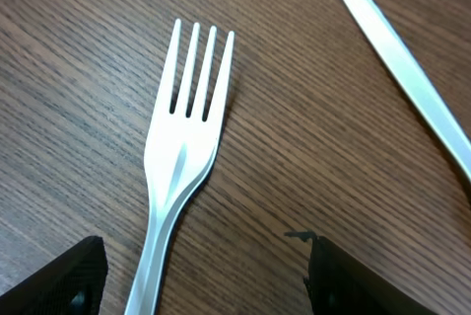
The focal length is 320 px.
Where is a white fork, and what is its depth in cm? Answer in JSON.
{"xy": [183, 137], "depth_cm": 12.3}
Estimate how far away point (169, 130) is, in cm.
12.3
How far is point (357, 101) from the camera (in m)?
0.127
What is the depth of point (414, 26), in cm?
13.1
